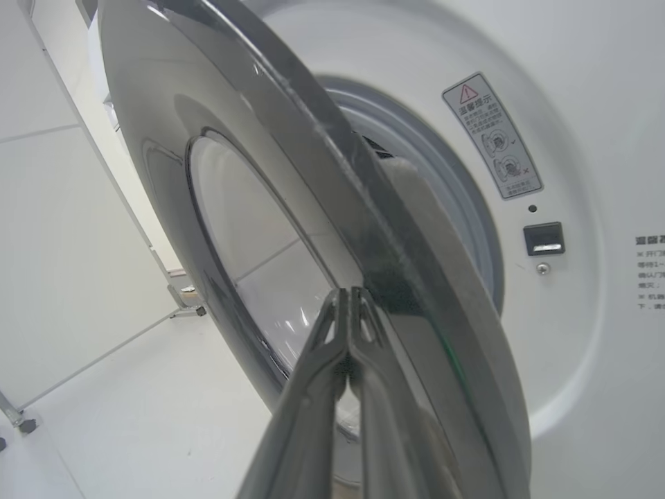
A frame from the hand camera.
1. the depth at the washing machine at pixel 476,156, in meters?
Roughly 0.232 m.
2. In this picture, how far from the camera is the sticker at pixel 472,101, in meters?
0.217 m from the camera.
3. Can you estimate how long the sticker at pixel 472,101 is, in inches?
3.3 in.
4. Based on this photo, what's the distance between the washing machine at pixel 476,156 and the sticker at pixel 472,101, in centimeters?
The distance is about 3.6 cm.
